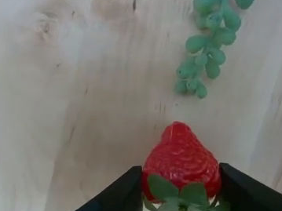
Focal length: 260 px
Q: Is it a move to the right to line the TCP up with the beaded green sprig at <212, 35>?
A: yes
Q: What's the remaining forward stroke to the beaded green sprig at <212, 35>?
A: 1.5 cm
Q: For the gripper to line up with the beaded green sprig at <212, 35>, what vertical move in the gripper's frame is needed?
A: 5.7 cm up
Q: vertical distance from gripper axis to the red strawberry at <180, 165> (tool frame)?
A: 1.3 cm up
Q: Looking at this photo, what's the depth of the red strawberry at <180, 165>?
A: 9.1 cm
